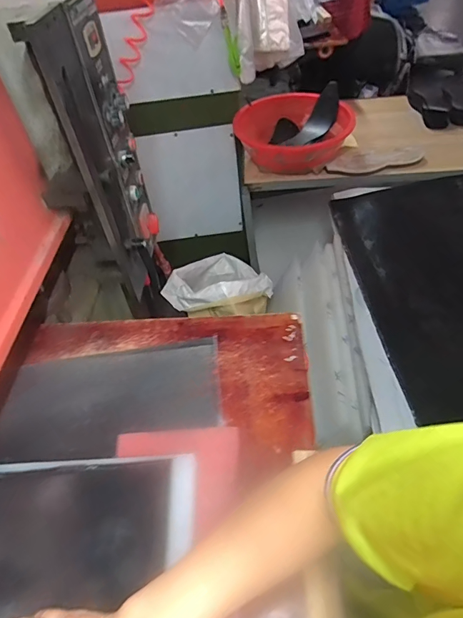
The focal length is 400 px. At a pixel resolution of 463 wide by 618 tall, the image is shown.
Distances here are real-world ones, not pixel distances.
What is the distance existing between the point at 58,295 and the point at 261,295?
0.65m

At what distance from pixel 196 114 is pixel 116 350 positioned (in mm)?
1142

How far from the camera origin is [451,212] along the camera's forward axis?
3.767 feet

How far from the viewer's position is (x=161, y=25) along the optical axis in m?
1.26

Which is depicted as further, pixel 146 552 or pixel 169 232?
pixel 169 232

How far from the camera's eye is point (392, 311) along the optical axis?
926mm

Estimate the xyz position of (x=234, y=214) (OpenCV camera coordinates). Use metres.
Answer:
(0.011, -0.415, 1.782)

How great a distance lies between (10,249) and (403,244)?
3.017 ft

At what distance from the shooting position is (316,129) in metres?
1.39

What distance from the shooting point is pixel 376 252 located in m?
1.07

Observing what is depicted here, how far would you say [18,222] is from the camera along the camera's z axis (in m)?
0.60

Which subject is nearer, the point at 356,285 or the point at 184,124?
the point at 356,285

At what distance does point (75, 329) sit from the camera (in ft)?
2.24

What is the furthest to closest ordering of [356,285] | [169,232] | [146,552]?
1. [169,232]
2. [356,285]
3. [146,552]

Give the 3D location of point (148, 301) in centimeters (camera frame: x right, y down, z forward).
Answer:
(-25.2, -2.3, 122.1)

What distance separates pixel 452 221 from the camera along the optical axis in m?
1.12

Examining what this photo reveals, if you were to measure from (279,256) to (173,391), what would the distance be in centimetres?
116.8

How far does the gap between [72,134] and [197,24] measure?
90.7 cm

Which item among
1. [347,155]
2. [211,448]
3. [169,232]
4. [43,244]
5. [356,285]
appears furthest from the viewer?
[169,232]

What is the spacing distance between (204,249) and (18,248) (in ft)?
4.30

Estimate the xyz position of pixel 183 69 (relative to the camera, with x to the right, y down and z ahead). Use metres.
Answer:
(-0.160, -0.809, 1.362)

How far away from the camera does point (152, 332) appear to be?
0.66 meters

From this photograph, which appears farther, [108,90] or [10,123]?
[108,90]
